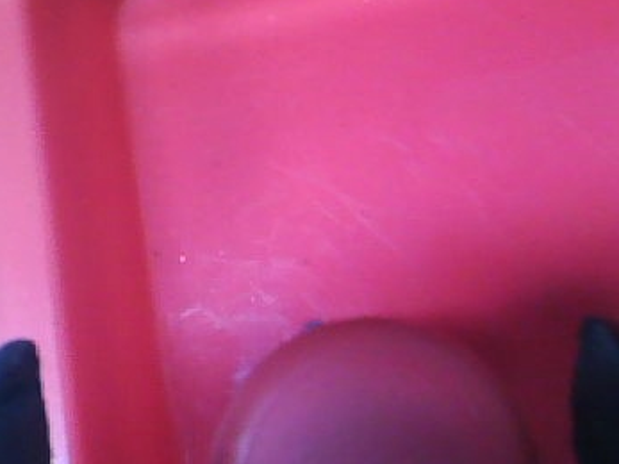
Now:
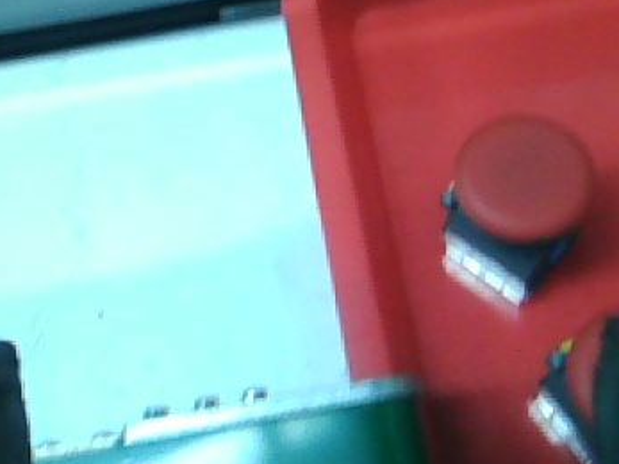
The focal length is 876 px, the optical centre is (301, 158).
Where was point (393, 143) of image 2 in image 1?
[180, 233]
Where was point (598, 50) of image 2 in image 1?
[543, 58]
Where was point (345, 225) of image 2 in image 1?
hidden
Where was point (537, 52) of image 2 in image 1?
[438, 61]
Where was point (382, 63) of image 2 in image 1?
[168, 78]
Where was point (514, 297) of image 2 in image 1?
out of view
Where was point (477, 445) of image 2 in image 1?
out of view
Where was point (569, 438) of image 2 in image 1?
out of view
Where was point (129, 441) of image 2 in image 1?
out of view
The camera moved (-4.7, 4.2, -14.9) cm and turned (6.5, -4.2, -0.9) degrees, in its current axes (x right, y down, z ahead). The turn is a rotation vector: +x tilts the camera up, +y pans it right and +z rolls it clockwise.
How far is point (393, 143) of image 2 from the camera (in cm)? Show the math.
Match in image 1: (180, 233)
Lens distortion: small
Without the rotation = (180, 233) rotated by (-6.5, 4.2, 0.9) degrees = (242, 332)
Disparity in y = 332 − 143 = 189 px
Pixels from centre = 332 − 158 = 174 px
Depth = (focal length × move down − pixels from centre × move ahead) ÷ disparity = (876 × 4.2 − 174 × (-14.9)) ÷ 189 = (3679.2 − (-2592.6)) ÷ 189 = 6271.8 ÷ 189 = 33.2 cm
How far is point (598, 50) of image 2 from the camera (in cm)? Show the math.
Match in image 1: (543, 58)
Lens distortion: small
Without the rotation = (543, 58) rotated by (-6.5, 4.2, 0.9) degrees = (613, 161)
Disparity in y = 161 − 50 = 111 px
Pixels from centre = 161 − 158 = 3 px
Depth = (focal length × move down − pixels from centre × move ahead) ÷ disparity = (876 × 4.2 − 3 × (-14.9)) ÷ 111 = (3679.2 − (-44.7)) ÷ 111 = 3723.9 ÷ 111 = 33.5 cm
